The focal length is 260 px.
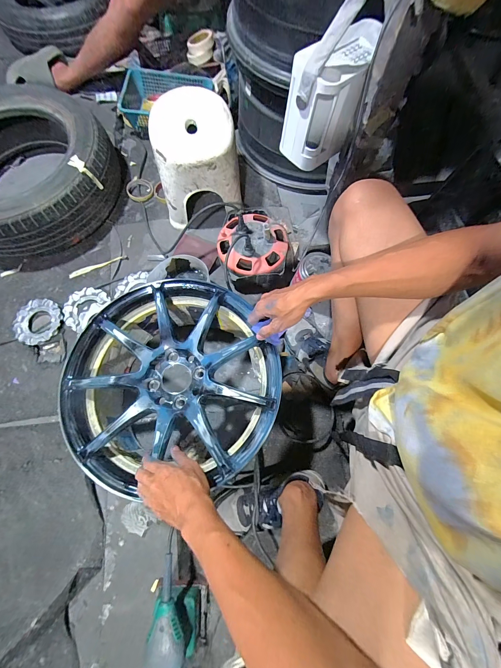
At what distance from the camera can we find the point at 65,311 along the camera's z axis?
0.76m

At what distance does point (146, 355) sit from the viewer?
1.817 ft

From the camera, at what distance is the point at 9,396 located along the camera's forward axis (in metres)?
0.70

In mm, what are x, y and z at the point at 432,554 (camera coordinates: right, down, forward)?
(210, 254, 305)

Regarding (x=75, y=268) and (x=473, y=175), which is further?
(x=75, y=268)

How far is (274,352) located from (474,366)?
0.33m

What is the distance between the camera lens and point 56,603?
57.6 centimetres

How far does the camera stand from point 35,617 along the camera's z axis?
57.0 centimetres

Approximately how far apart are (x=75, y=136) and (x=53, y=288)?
419mm

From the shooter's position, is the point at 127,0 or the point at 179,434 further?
the point at 127,0

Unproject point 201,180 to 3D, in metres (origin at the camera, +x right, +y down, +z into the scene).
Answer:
(-0.131, -0.411, 0.705)

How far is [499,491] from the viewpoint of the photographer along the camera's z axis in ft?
0.66

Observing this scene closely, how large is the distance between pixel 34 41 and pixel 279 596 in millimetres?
1794

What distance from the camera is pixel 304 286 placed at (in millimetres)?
428

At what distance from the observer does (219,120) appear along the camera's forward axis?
2.287 feet

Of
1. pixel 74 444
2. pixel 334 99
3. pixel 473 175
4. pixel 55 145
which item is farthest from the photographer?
pixel 55 145

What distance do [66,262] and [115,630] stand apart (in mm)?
941

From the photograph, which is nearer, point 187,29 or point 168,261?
point 168,261

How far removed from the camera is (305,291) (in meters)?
0.42

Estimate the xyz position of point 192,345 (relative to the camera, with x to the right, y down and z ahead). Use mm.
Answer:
(-123, 24, 561)

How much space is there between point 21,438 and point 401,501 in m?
0.84

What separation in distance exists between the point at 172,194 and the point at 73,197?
26.6 centimetres

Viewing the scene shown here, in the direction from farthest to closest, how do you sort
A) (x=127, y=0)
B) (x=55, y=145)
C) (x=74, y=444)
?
1. (x=55, y=145)
2. (x=127, y=0)
3. (x=74, y=444)
